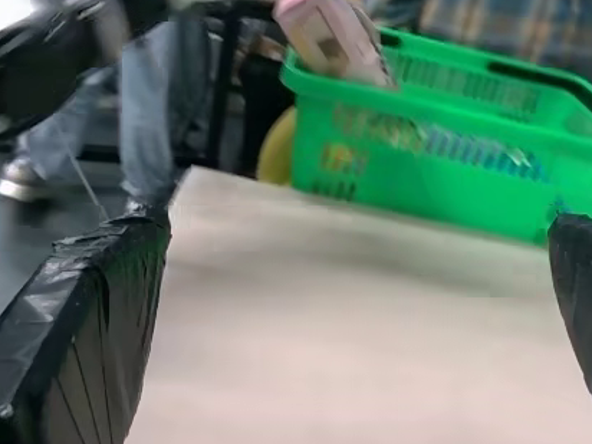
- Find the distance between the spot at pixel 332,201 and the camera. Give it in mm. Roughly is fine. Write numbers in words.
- five hundred eighty-five millimetres
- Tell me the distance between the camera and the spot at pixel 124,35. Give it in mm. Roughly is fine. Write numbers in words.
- three hundred forty-seven millimetres
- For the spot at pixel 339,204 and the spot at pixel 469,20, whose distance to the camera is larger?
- the spot at pixel 469,20
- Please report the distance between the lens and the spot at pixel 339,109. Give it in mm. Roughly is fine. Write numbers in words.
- five hundred fifty-three millimetres
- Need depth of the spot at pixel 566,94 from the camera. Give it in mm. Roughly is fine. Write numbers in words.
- seven hundred thirty-six millimetres
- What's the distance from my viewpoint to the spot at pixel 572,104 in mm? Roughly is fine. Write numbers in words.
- seven hundred twenty-four millimetres
